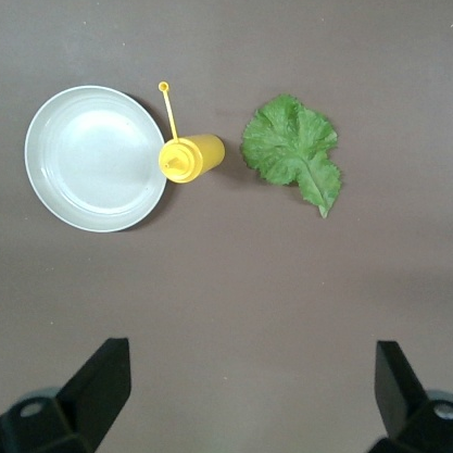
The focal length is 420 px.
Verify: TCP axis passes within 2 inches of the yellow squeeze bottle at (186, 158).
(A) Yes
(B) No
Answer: B
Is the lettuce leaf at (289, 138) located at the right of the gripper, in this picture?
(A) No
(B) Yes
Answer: B
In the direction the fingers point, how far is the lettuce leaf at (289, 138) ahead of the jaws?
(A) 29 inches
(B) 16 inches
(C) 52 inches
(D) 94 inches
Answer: B
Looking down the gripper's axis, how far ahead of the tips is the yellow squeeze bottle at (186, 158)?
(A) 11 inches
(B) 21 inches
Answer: A
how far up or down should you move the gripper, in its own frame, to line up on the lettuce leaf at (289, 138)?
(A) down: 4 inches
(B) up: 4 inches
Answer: B
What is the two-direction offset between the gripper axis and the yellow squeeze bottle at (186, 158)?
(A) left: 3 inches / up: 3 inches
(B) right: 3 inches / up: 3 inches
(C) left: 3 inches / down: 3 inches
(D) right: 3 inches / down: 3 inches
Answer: A
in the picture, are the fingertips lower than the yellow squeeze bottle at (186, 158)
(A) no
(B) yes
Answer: B
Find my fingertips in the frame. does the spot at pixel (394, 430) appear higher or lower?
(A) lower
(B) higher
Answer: A
